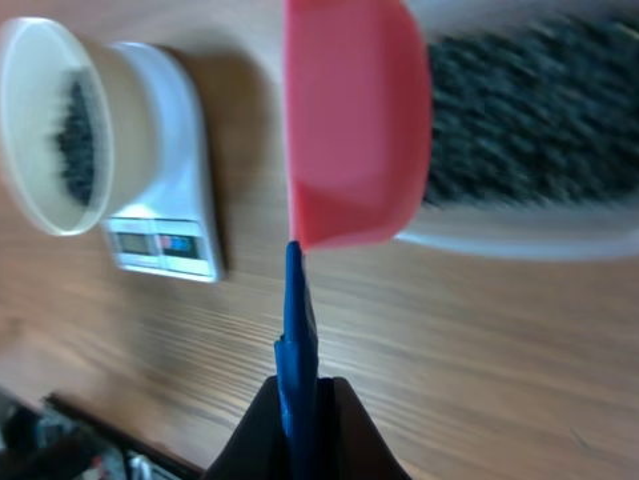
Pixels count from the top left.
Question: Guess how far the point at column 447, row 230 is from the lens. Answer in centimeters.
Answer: 29 cm

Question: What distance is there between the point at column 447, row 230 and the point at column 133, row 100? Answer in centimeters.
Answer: 25 cm

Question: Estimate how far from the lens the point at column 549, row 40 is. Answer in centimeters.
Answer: 20 cm

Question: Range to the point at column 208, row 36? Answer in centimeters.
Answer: 36 cm

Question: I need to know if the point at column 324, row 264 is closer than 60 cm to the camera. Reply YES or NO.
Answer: YES

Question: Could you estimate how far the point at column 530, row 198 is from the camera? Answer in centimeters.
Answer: 24 cm

